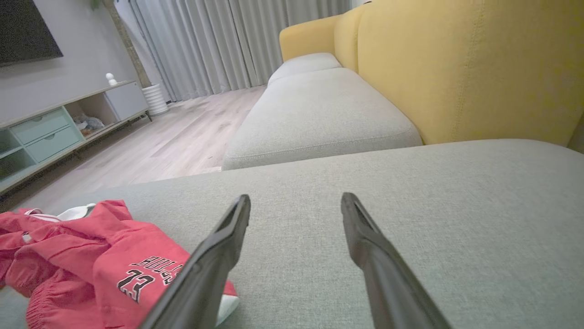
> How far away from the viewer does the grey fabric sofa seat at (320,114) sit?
Looks like 26.9 inches.
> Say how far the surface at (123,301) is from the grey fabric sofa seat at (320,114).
Around 24.6 inches.
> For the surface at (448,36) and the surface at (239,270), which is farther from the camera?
The farther one is the surface at (448,36).
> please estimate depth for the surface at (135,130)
Estimated at 102.5 inches.
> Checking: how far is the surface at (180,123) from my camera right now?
About 96.9 inches from the camera.
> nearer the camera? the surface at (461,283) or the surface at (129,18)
The surface at (461,283) is closest.
